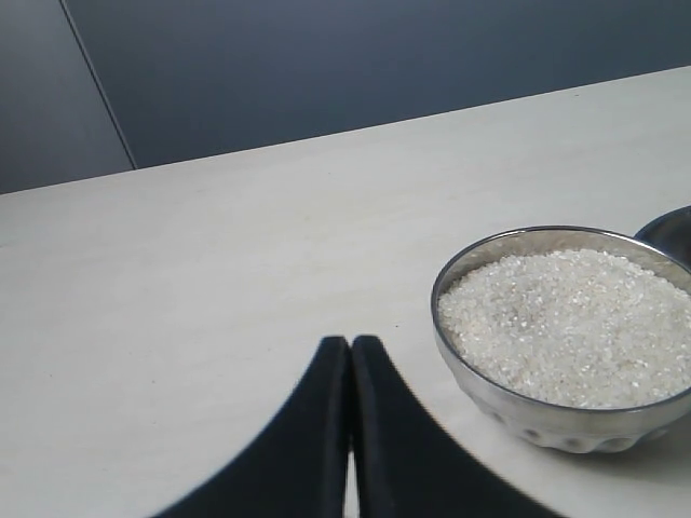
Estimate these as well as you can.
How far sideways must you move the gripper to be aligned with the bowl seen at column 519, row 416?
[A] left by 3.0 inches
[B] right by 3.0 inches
[B] right by 3.0 inches
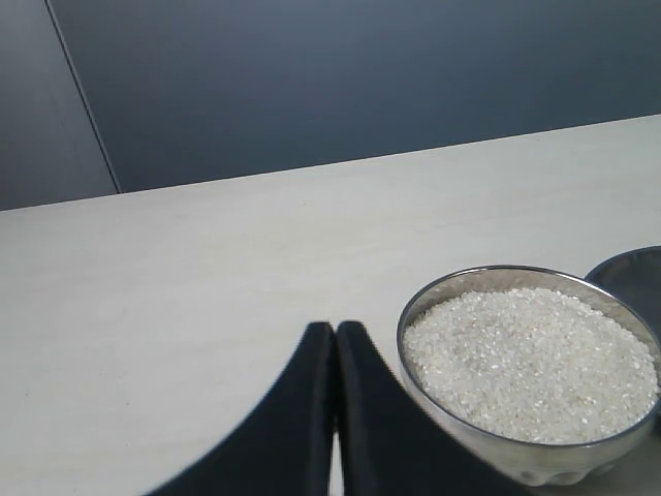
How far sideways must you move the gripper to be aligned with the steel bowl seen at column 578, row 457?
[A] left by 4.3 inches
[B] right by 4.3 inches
[B] right by 4.3 inches
